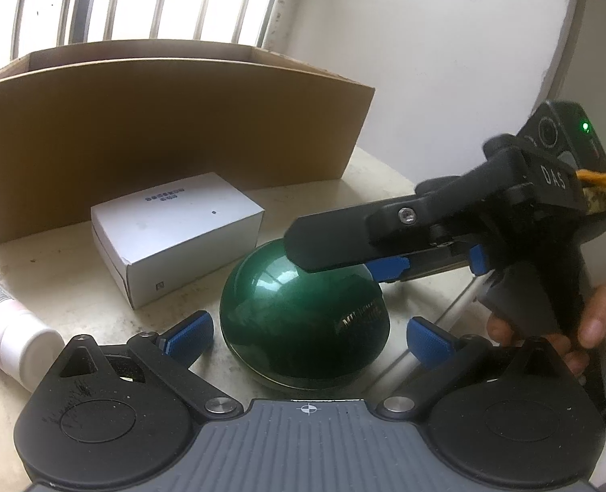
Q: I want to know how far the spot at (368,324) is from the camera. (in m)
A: 0.110 meters
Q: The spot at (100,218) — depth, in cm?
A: 14.0 centimeters
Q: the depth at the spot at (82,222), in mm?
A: 176 millimeters
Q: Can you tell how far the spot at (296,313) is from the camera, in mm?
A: 103 millimeters
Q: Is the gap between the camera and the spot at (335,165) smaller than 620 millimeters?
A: yes
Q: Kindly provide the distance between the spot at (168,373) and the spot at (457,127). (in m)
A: 0.653 meters
